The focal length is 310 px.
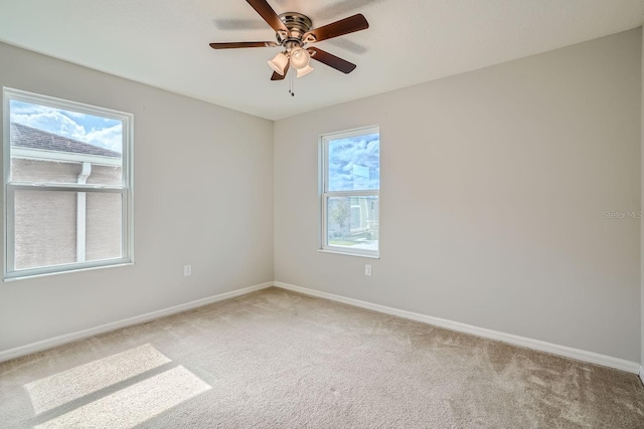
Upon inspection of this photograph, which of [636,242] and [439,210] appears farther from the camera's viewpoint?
[439,210]

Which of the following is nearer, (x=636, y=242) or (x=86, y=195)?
(x=636, y=242)

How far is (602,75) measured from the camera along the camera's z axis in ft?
7.45

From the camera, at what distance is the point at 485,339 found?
8.99 ft

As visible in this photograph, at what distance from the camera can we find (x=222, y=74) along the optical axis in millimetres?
2891

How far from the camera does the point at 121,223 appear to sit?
120 inches

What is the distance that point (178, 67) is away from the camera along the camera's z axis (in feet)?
9.04

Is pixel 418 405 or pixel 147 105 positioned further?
pixel 147 105

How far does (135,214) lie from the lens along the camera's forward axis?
308 cm

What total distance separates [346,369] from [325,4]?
2.45 meters

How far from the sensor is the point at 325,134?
3920 millimetres

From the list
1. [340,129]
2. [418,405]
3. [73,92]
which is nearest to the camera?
[418,405]

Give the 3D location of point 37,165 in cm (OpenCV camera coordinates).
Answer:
(-237, -41, 257)

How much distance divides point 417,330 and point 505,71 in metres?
2.44

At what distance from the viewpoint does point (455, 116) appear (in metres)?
2.92

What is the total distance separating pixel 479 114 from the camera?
2793 millimetres

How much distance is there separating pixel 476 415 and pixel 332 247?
2451 mm

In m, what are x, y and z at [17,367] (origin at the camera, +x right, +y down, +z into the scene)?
(-2.22, 1.12, 2.25)

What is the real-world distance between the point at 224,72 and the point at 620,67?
311 centimetres

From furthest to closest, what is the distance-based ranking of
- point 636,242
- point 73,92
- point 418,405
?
point 73,92 > point 636,242 > point 418,405

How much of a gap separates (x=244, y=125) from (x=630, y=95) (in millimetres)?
3752

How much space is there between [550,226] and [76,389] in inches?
142

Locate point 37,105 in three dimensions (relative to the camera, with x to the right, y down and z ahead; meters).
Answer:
(-2.37, -0.91, 2.57)
